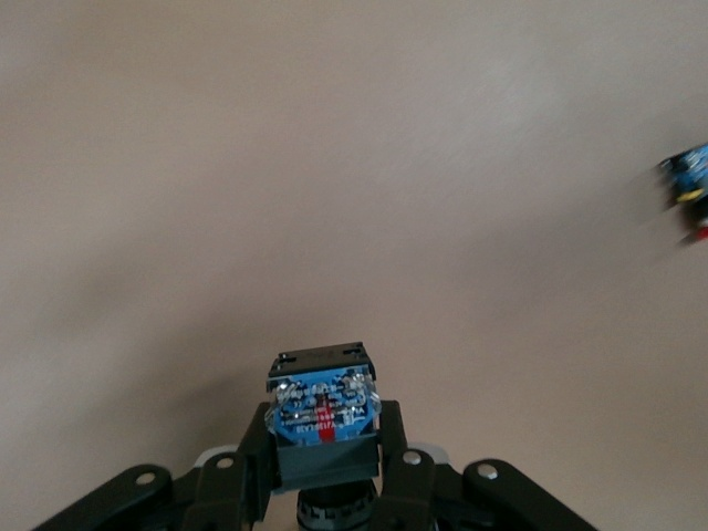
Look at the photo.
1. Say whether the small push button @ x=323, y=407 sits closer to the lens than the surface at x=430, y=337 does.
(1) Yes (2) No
1
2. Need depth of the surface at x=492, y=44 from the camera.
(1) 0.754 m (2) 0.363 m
2
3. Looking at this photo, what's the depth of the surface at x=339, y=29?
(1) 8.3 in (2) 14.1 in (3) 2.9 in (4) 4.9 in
2
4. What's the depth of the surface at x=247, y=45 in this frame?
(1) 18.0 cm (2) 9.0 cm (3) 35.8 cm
3
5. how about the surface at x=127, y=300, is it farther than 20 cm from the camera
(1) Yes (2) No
1
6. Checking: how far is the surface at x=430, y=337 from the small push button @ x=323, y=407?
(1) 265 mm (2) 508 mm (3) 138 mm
1
